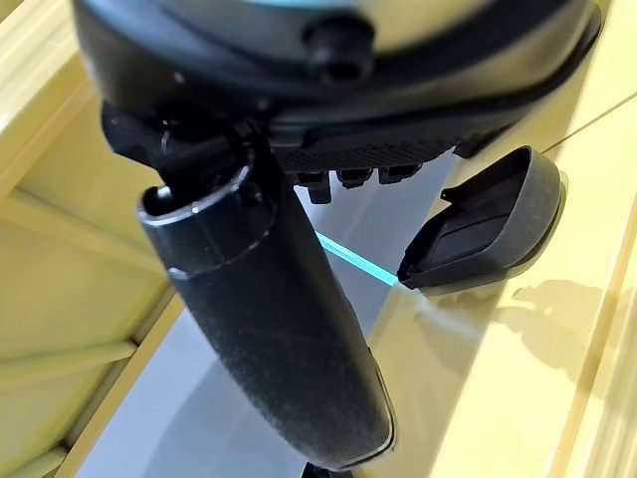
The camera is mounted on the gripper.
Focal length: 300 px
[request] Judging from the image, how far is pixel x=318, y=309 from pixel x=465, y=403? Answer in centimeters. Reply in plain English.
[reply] It comes to 26.9 centimetres.
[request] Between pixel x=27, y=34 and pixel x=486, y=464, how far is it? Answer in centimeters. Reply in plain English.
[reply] ~42.7 centimetres
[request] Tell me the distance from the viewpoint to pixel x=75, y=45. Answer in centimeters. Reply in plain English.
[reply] 19.2 centimetres or so.
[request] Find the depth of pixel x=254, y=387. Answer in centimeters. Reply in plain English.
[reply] Looks like 7.4 centimetres.
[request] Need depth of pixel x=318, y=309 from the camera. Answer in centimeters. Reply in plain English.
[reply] About 6.9 centimetres from the camera.
